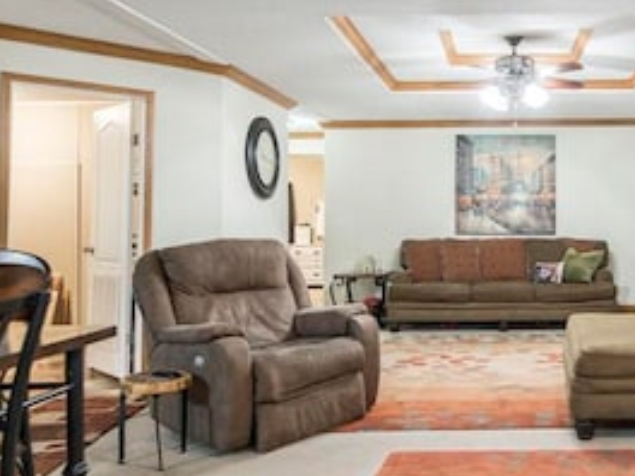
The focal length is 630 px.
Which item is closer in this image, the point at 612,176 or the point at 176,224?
the point at 176,224

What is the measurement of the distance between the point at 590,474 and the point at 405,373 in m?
2.27

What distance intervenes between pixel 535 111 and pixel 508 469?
4.74 metres

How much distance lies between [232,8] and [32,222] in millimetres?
3859

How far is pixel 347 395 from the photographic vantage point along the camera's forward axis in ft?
12.0

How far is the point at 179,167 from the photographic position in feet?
16.9

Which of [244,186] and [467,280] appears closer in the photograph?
[244,186]

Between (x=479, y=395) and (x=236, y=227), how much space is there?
8.25 ft

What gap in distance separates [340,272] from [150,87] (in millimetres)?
3509

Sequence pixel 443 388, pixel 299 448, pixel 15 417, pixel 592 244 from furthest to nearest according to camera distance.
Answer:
pixel 592 244 > pixel 443 388 > pixel 299 448 > pixel 15 417

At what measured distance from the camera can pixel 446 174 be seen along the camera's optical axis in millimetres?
7413

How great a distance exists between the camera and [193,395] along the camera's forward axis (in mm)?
3455

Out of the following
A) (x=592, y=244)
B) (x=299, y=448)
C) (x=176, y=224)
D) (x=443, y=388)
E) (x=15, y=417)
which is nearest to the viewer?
(x=15, y=417)

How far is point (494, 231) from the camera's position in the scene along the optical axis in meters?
7.28

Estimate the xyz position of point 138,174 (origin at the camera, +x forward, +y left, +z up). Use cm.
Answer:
(504, 118, 47)

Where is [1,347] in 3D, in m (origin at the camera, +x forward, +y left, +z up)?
(1.60, 0.63, -0.23)

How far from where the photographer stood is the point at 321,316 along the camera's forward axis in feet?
13.2

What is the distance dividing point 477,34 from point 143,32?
2230 mm

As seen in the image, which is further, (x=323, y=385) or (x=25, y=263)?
(x=323, y=385)

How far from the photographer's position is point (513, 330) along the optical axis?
21.3 feet

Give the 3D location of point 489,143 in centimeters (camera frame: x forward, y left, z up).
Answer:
(723, -207, 115)

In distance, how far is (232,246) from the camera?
421 centimetres

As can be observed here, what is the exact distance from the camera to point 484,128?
7.22 meters
